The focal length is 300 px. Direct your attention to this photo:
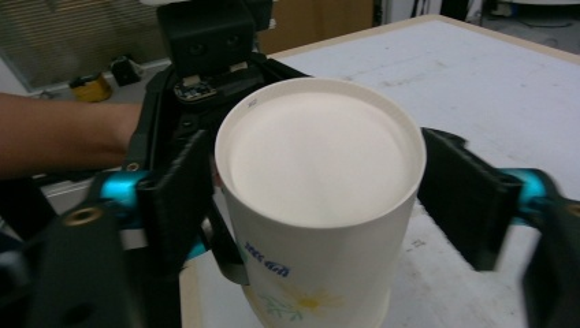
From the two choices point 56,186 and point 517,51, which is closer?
point 517,51

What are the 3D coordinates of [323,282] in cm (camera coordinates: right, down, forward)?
(1.0, 3.4, 8.5)

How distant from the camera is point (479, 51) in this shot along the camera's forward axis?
0.448 metres

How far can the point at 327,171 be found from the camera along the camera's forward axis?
83 mm

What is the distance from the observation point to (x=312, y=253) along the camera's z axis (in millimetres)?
77

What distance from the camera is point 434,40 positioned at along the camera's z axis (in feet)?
1.655

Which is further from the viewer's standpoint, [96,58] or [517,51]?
[96,58]

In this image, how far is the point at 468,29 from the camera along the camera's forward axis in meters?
0.524

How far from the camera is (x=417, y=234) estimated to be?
0.225 m

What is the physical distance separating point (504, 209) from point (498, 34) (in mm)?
558

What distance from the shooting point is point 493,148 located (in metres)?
0.284

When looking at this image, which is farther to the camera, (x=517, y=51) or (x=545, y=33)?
(x=545, y=33)

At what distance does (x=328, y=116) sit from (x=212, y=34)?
8.7cm

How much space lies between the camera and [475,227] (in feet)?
0.241

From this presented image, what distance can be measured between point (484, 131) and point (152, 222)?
0.335 metres

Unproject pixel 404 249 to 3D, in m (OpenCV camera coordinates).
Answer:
(0.084, 0.063, 0.217)

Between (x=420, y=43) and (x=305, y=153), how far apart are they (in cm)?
51.0

